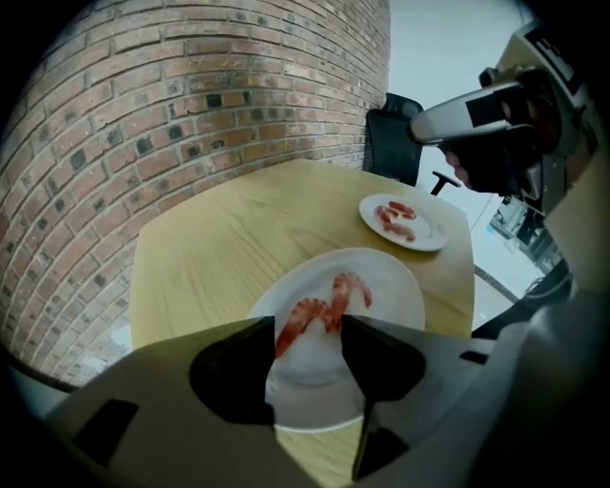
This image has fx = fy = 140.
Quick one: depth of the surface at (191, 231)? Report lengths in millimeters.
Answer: 222 millimeters
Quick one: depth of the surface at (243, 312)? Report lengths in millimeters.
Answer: 123 millimeters
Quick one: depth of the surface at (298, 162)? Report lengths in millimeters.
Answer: 501 millimeters
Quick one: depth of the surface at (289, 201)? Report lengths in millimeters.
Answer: 272 millimeters
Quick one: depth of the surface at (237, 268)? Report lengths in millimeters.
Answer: 161 millimeters
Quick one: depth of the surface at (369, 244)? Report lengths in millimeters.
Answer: 181 millimeters
